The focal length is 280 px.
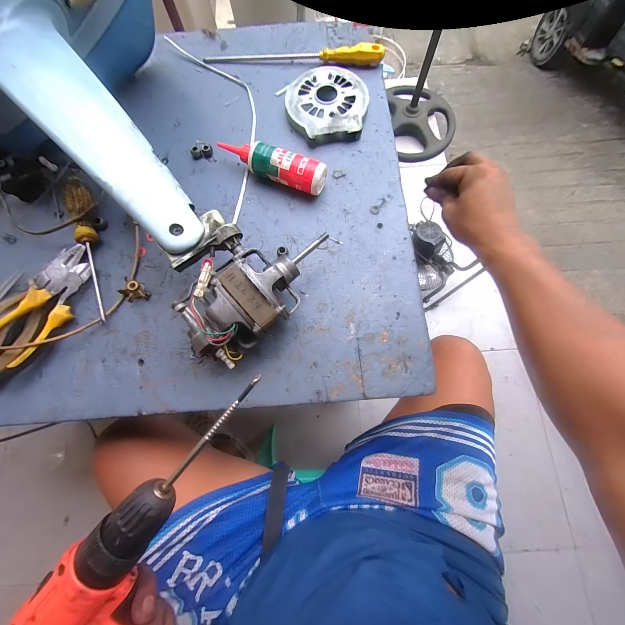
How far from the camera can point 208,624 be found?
351 mm

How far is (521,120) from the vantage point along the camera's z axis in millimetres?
1944

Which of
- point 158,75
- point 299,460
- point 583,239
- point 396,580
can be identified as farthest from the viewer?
point 583,239

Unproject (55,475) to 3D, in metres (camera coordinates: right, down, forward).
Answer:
(-0.886, 0.561, 0.947)

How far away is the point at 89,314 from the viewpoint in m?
0.370

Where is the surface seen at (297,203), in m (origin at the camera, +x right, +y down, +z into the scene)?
(-0.021, -0.158, 0.400)

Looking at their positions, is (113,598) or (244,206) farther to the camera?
(244,206)

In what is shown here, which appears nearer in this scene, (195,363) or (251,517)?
(195,363)

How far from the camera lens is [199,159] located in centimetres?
42.1

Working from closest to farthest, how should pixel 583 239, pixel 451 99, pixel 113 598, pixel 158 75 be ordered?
pixel 113 598 < pixel 158 75 < pixel 583 239 < pixel 451 99

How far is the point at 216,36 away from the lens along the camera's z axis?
483 millimetres

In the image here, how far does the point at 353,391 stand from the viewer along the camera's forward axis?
0.333 metres

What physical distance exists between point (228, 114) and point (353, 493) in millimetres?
615

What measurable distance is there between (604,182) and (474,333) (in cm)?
136.4

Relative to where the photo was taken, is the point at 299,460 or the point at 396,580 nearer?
the point at 396,580

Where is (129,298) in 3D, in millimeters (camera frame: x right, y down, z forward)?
(-240, -19, 360)

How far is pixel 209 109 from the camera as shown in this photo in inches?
17.57

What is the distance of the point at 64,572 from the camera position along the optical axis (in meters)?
0.214

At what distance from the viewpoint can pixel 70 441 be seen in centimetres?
95.0

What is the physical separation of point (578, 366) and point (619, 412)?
41 mm

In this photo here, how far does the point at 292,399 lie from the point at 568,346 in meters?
0.280

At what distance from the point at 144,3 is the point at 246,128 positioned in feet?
0.660

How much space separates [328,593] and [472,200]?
43.7 cm
